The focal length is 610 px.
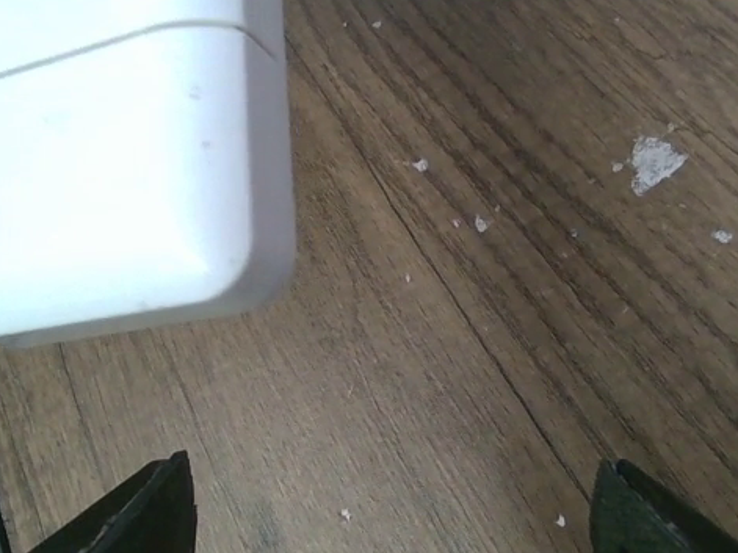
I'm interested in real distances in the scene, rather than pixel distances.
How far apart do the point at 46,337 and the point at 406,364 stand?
123 millimetres

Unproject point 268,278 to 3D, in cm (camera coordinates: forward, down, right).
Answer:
(8.1, 0.0, -1.3)

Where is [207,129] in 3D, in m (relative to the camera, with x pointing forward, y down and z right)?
(0.079, -0.019, -0.020)

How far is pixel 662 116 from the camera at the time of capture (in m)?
0.196

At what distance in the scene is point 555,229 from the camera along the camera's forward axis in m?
0.196

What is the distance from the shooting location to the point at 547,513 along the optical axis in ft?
0.558

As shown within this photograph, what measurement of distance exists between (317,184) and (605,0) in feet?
0.411

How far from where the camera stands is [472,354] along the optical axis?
7.53 inches

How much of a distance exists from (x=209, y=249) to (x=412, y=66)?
18.0cm

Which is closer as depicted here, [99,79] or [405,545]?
[99,79]

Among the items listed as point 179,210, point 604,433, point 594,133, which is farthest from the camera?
point 594,133

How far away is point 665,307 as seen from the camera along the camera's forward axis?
0.178 m

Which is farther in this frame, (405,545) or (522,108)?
(522,108)

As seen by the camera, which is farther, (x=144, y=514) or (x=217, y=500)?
(x=217, y=500)

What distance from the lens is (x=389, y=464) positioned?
18.9 centimetres

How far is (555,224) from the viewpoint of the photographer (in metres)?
0.196

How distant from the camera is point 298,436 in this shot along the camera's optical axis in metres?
0.201

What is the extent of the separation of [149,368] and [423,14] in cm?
17.1

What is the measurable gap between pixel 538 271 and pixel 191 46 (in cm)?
13.9

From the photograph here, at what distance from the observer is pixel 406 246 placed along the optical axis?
0.210 m

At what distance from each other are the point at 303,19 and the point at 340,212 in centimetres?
9.4

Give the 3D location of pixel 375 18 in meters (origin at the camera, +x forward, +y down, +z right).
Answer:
(0.247, -0.105, 0.003)

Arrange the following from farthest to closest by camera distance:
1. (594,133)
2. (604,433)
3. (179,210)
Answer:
1. (594,133)
2. (604,433)
3. (179,210)
